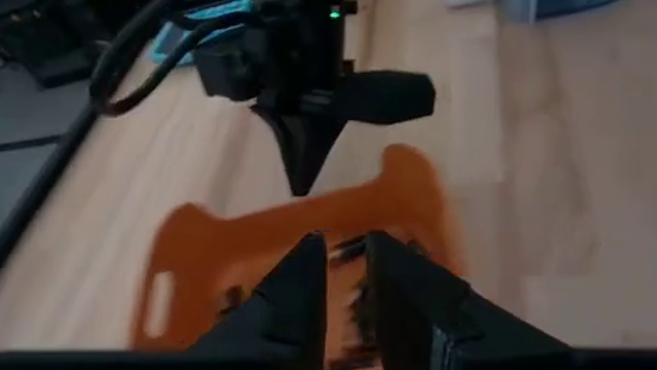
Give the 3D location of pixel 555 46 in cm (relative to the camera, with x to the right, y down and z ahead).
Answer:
(20.8, -12.7, 42.2)

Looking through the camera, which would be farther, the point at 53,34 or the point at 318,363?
the point at 53,34

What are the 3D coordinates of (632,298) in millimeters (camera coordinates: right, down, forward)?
(178, 66, 277)

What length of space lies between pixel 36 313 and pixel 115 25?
2351mm

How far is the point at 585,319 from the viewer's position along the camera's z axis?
278mm

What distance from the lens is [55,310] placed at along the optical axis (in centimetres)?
41.9

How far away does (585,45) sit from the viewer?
412 millimetres

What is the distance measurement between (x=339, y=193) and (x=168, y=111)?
336 mm

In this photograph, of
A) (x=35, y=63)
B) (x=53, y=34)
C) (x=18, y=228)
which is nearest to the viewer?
(x=18, y=228)

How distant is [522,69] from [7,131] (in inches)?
118.86

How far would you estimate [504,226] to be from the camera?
1.080 feet

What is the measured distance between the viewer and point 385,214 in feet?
1.154

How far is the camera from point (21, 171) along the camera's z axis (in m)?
2.239

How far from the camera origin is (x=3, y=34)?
8.253 feet

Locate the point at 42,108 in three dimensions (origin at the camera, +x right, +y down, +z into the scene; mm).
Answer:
(-1745, -468, 2621)

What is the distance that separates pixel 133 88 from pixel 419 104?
1.643 feet

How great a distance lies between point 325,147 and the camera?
349 mm

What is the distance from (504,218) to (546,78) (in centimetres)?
14.9

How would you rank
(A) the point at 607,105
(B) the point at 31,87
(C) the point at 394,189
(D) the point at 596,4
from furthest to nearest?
1. (B) the point at 31,87
2. (D) the point at 596,4
3. (A) the point at 607,105
4. (C) the point at 394,189

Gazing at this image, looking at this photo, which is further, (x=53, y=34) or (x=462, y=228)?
(x=53, y=34)

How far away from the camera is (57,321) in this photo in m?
0.408

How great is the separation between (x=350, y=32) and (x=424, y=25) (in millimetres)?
89

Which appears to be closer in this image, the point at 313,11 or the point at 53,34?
the point at 313,11
